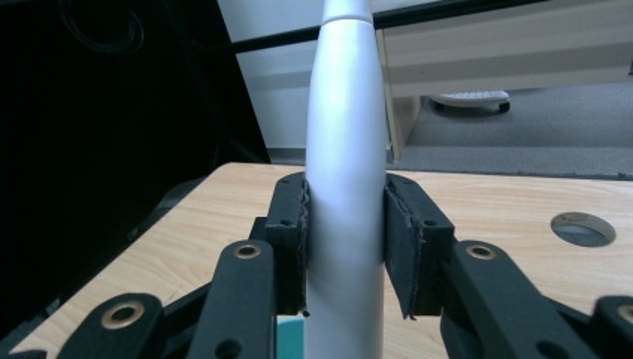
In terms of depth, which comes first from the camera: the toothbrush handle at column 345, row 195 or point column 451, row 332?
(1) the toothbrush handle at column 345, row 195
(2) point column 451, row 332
(2) point column 451, row 332
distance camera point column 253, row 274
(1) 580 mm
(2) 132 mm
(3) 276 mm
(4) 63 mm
(4) 63 mm
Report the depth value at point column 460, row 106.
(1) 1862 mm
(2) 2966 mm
(1) 1862 mm
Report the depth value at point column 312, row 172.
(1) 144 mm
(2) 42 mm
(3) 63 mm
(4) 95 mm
(4) 95 mm
